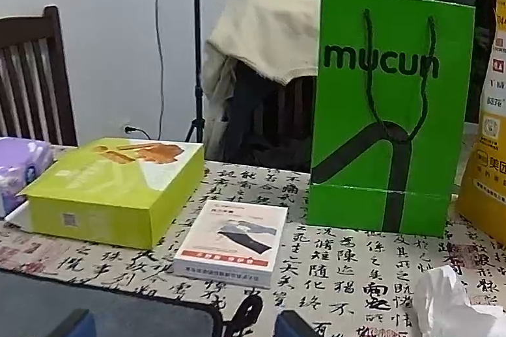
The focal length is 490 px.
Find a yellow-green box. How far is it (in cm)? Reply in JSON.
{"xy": [111, 190], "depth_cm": 52.6}
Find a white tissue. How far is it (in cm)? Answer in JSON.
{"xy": [447, 319], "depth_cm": 34.1}
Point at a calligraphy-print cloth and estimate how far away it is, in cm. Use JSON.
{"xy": [346, 293], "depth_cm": 43.3}
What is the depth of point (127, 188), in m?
0.530
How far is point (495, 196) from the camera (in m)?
0.469
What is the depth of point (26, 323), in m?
0.385
